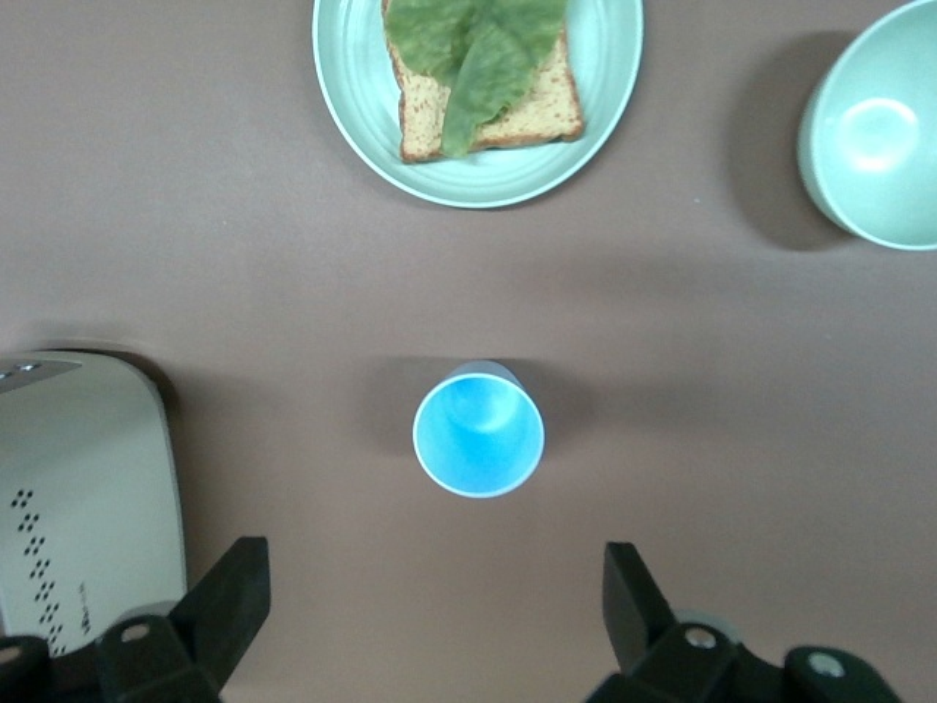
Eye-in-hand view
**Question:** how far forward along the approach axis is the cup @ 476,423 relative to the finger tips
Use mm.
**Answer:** Around 253 mm to go.

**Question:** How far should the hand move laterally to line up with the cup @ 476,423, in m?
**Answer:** 0.012 m right, more or less.

